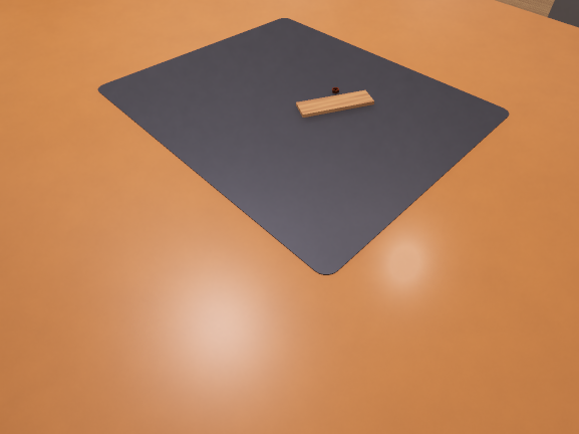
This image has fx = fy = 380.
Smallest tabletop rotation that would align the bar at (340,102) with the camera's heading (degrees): 77
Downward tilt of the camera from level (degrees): 49
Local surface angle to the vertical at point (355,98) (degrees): 89
